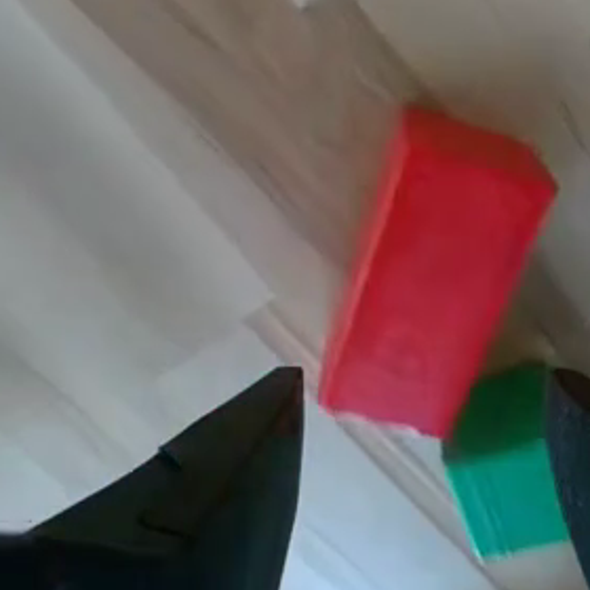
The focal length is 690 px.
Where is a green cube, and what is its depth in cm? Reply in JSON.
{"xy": [498, 460], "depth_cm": 14.8}
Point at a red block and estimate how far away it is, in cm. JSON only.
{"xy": [468, 186], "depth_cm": 12.3}
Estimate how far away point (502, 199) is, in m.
0.123
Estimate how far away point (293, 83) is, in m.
0.145
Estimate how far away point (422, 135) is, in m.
0.128
